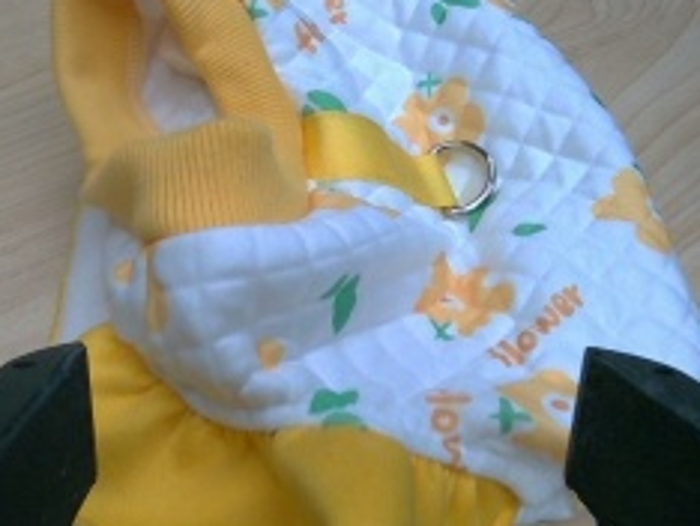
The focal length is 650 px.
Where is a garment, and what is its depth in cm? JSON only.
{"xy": [336, 336], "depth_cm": 14.1}
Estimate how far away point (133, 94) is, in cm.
18.6
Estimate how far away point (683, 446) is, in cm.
7.4
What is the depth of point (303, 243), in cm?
12.6
